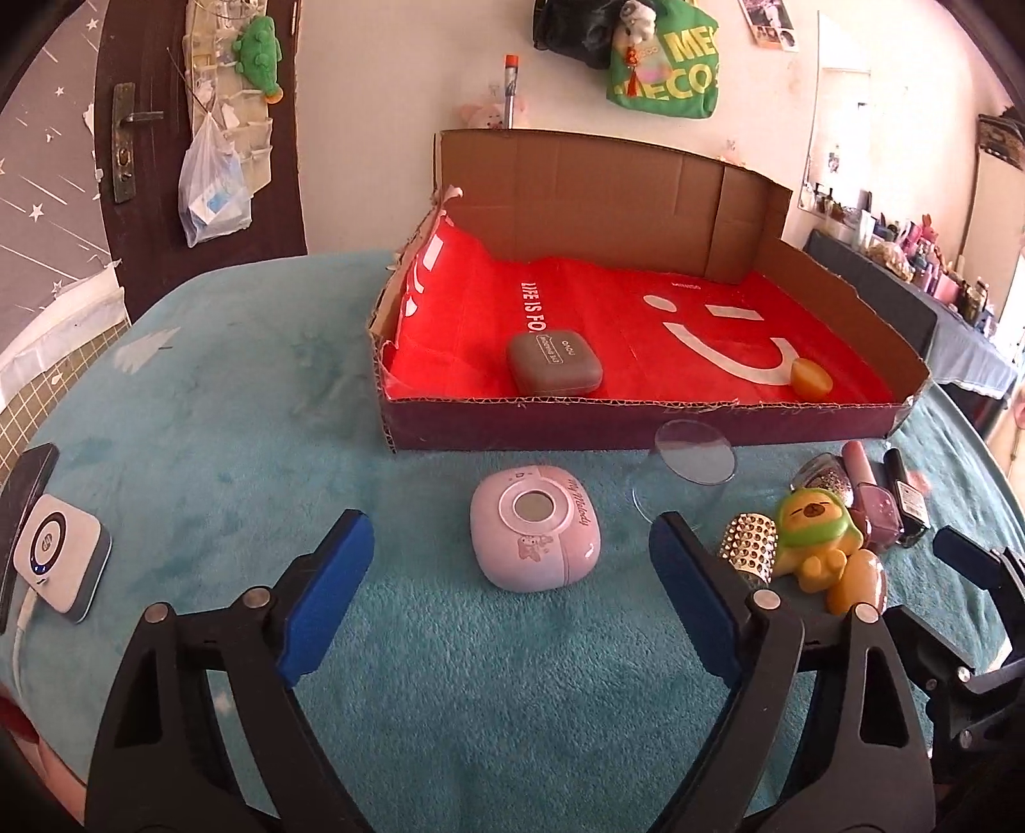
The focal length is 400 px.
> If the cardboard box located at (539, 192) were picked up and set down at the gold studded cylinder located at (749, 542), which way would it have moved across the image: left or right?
right
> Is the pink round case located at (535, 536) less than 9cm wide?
Yes
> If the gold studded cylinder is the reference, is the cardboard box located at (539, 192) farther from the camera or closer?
farther
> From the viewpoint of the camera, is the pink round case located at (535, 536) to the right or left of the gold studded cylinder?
left
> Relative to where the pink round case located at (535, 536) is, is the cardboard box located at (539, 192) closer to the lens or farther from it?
farther
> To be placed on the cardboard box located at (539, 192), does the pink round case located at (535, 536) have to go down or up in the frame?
up
